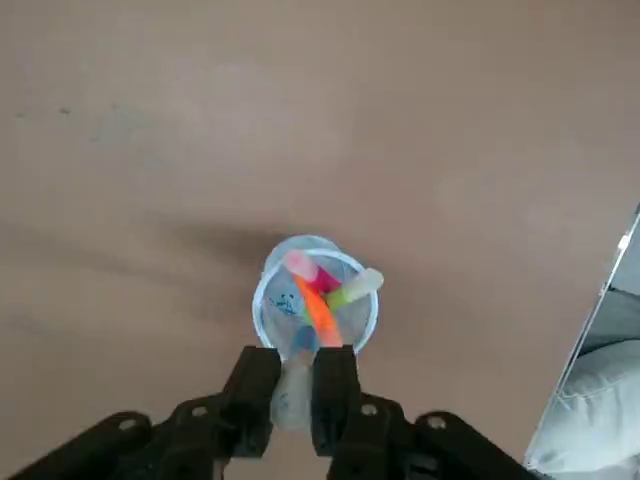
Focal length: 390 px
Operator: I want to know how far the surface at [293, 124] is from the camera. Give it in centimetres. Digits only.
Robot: 34.2
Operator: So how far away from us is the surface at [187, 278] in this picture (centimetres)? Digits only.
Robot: 35.3
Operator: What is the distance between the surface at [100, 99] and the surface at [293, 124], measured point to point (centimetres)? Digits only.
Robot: 16.1
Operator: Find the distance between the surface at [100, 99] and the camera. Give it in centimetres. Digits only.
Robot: 31.9
